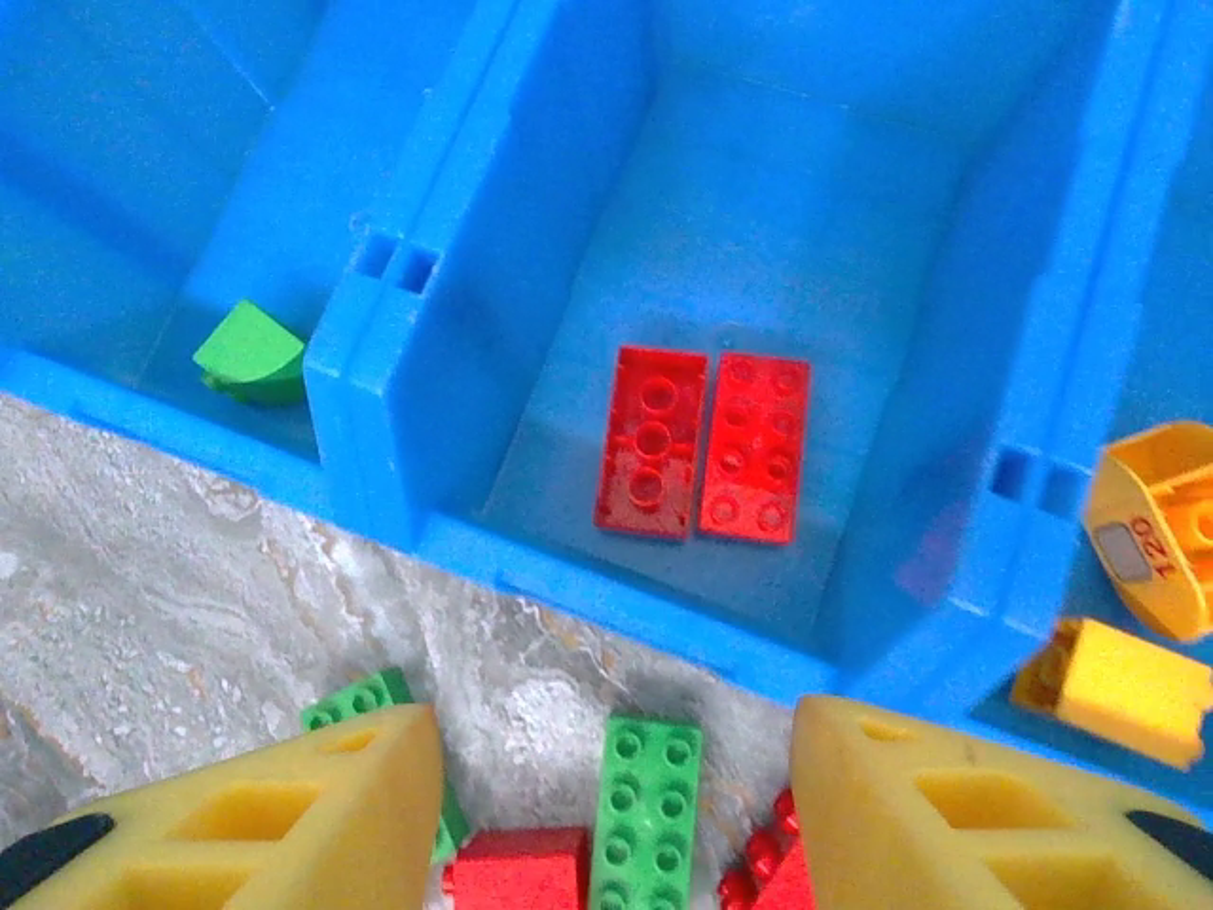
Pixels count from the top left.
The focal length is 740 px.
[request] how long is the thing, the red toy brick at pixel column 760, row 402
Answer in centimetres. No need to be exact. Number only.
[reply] 6
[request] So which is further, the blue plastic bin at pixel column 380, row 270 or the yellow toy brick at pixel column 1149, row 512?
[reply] yellow toy brick
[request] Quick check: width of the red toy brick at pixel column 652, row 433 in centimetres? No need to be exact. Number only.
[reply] 3
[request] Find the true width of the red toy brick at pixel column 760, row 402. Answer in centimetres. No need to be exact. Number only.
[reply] 3
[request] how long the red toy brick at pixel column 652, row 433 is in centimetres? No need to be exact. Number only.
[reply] 6
